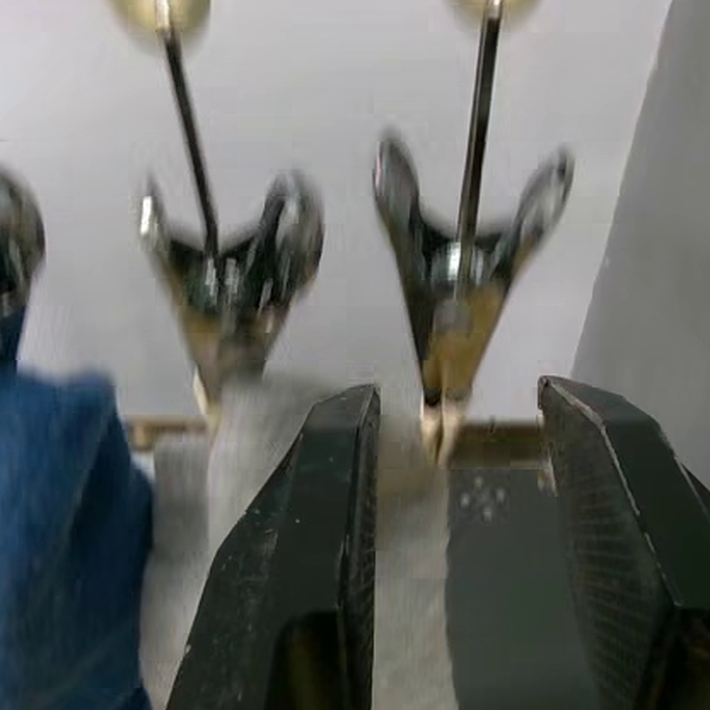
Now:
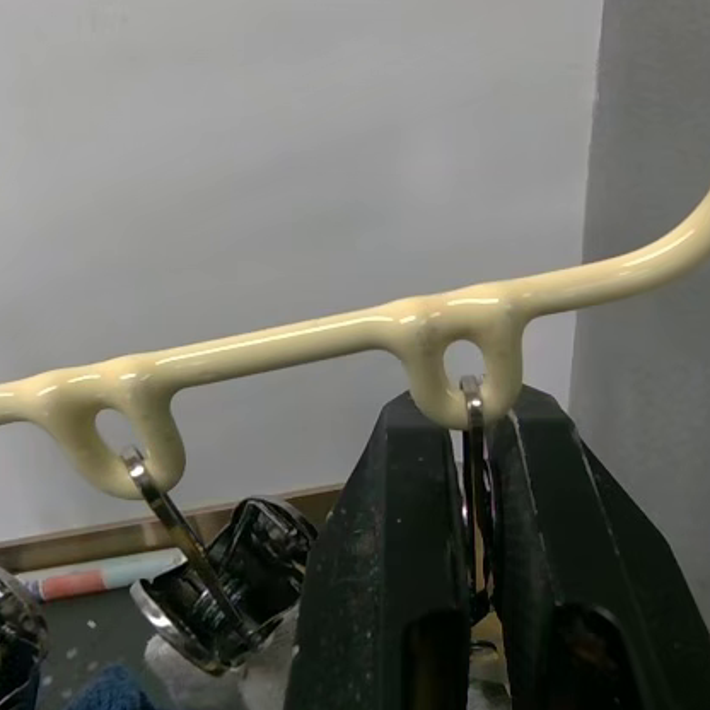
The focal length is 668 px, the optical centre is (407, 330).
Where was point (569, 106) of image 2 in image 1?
[631, 73]
